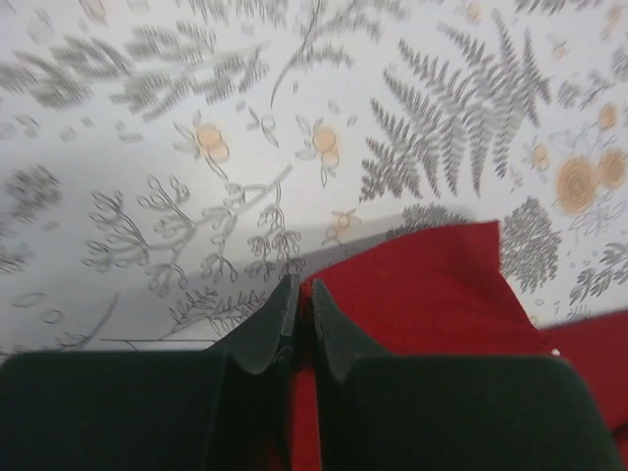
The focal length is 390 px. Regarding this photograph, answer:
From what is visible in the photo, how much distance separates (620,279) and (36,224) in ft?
1.246

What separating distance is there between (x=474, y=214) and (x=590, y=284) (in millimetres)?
125

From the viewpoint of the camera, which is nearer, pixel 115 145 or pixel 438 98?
pixel 115 145

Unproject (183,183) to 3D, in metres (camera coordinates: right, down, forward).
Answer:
(-0.056, -0.025, 0.175)

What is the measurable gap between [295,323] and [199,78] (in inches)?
5.05

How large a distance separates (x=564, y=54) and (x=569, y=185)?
88 mm

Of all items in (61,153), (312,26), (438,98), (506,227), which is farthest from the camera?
(506,227)

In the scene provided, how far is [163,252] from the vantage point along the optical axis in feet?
0.571

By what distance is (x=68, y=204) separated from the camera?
0.159 metres

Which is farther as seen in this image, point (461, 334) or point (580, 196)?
point (580, 196)

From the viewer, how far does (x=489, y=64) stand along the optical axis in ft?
0.760

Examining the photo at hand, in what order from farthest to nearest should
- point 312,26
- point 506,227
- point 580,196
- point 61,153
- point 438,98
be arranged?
point 580,196
point 506,227
point 438,98
point 312,26
point 61,153

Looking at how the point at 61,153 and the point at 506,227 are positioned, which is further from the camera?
the point at 506,227

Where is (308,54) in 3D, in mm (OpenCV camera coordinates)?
(1, -92, 191)

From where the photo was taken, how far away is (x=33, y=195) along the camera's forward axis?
15.4 cm

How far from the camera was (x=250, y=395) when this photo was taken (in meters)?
0.044

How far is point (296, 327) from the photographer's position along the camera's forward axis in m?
0.099

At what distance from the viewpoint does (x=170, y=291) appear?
176 millimetres

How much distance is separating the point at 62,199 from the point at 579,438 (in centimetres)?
18.0

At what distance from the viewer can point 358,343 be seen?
8.3 cm

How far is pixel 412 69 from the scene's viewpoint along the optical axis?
8.37 inches

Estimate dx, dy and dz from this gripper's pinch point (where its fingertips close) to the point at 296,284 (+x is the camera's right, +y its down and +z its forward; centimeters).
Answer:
(-0.2, -0.2, -1.5)

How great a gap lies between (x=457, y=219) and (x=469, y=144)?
4.5cm

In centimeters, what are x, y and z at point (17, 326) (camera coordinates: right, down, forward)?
(-11.9, 3.6, 15.6)

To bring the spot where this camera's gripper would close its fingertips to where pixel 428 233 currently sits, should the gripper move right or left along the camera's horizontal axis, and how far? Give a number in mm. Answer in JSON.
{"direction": "right", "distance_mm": 67}

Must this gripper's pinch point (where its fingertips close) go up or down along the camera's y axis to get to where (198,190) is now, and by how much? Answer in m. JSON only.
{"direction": "up", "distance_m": 0.040}

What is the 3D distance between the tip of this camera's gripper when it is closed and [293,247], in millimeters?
49
